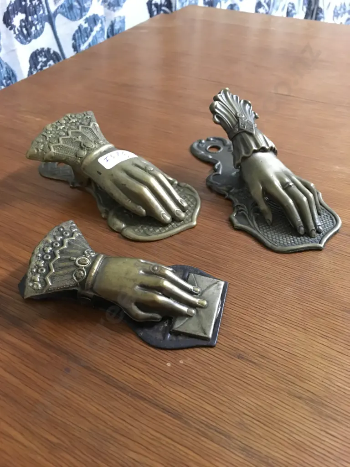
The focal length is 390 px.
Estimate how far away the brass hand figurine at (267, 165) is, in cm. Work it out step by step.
Opposite edges: (212, 100), (316, 236)
Physical size ≈ 11.2 cm
Size in pixels = sqrt((316 - 212)^2 + (236 - 100)^2) = 171 px
Depth = focal length * physical size / size in pixels = 390 * 11.2 / 171 = 25.5 cm
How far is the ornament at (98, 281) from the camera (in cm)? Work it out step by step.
Opposite edges: (32, 253), (220, 324)
Physical size ≈ 10.1 cm
Size in pixels = sqrt((220 - 32)^2 + (324 - 253)^2) = 201 px
Depth = focal length * physical size / size in pixels = 390 * 10.1 / 201 = 19.6 cm
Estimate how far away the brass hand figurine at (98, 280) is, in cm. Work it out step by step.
Opposite edges: (31, 254), (219, 325)
Physical size ≈ 10.1 cm
Size in pixels = sqrt((219 - 31)^2 + (325 - 254)^2) = 201 px
Depth = focal length * physical size / size in pixels = 390 * 10.1 / 201 = 19.6 cm
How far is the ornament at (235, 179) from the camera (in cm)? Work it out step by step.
Opposite edges: (209, 106), (322, 249)
Physical size ≈ 12.2 cm
Size in pixels = sqrt((322 - 209)^2 + (249 - 106)^2) = 182 px
Depth = focal length * physical size / size in pixels = 390 * 12.2 / 182 = 26.1 cm
